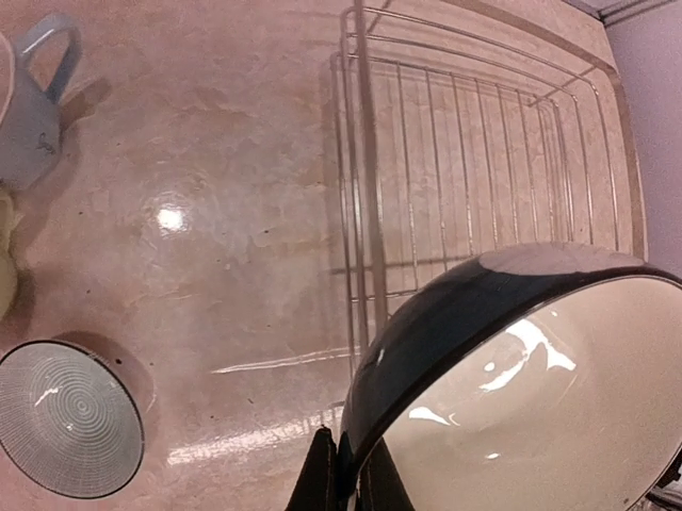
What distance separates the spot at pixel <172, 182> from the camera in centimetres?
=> 25.1 cm
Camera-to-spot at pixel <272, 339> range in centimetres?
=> 28.0 cm
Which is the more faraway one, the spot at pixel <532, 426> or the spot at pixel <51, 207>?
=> the spot at pixel <51, 207>
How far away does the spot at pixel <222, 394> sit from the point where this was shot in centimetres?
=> 26.6 cm
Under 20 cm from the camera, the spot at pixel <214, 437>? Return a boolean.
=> false
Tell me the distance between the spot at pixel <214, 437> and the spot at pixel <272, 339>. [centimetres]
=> 9.4 cm
